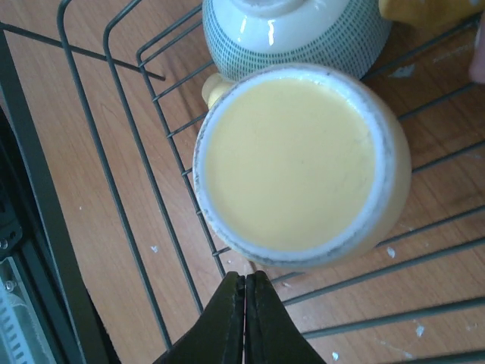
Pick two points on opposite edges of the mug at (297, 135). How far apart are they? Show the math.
Physical span ≈ 5.6 cm
Edge pixels: (290, 63), (312, 266)
Span in the image = √((312 − 290)² + (266 − 63)²) = 204 px
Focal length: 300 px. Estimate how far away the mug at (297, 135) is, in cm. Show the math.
Depth = focal length × physical span / span in the image = 300 × 5.6 / 204 = 8.2 cm
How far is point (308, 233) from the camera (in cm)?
8.0
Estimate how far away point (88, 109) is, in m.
0.174
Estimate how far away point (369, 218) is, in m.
0.076
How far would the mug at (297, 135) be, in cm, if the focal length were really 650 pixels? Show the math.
Depth = focal length × physical span / span in the image = 650 × 5.6 / 204 = 17.8 cm
